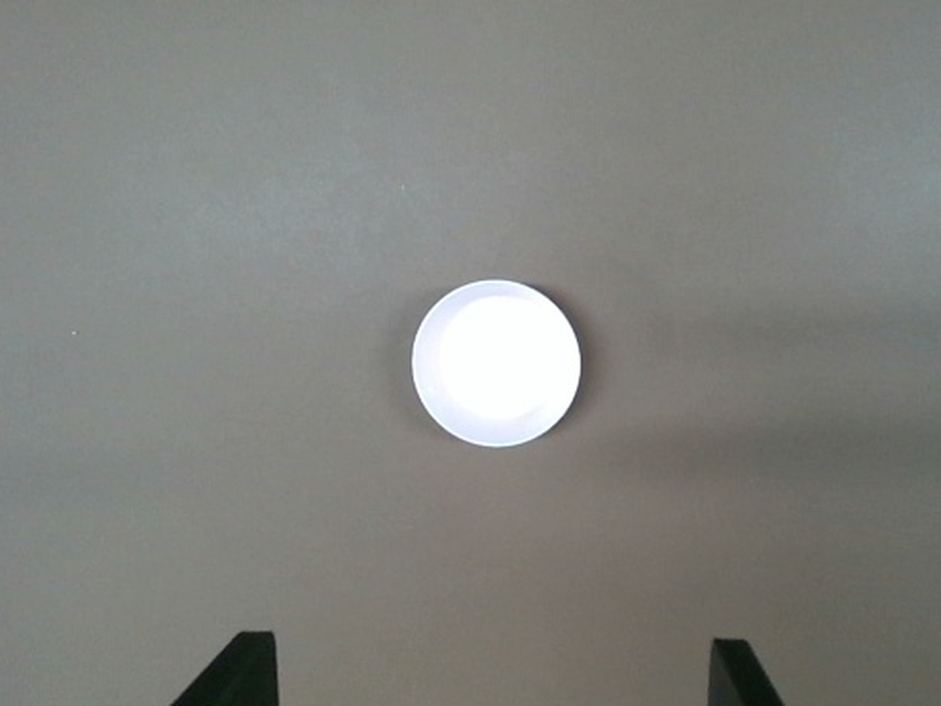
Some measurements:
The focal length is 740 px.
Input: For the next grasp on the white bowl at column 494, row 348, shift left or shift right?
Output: left
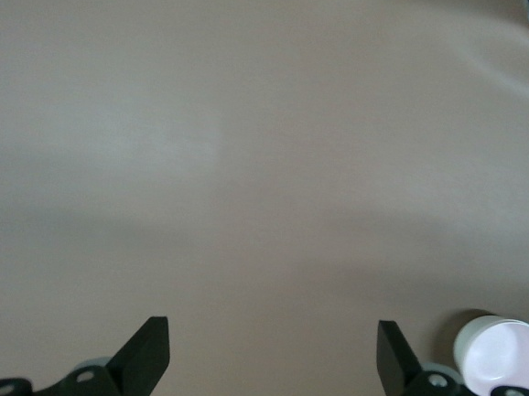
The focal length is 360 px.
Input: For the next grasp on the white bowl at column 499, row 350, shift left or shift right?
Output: right
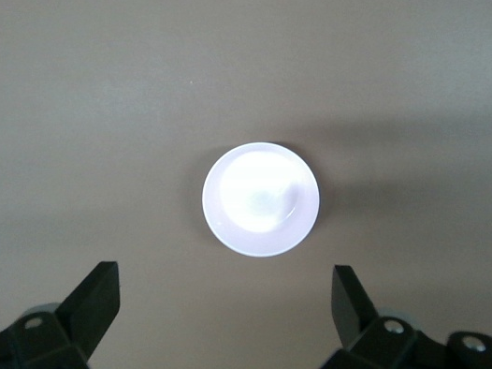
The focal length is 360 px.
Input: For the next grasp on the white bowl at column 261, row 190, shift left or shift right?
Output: right
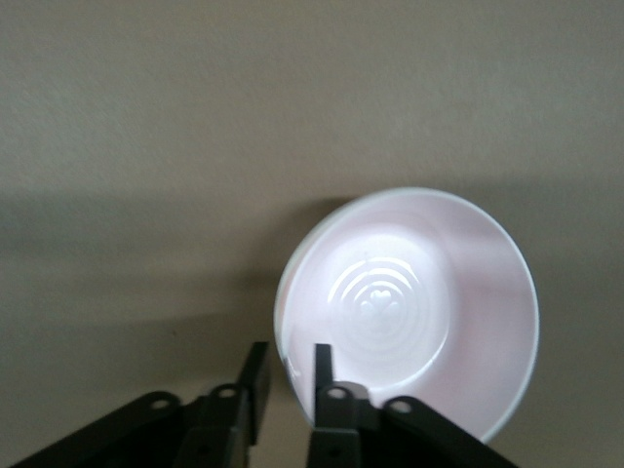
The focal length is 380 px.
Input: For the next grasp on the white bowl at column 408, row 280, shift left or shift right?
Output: right
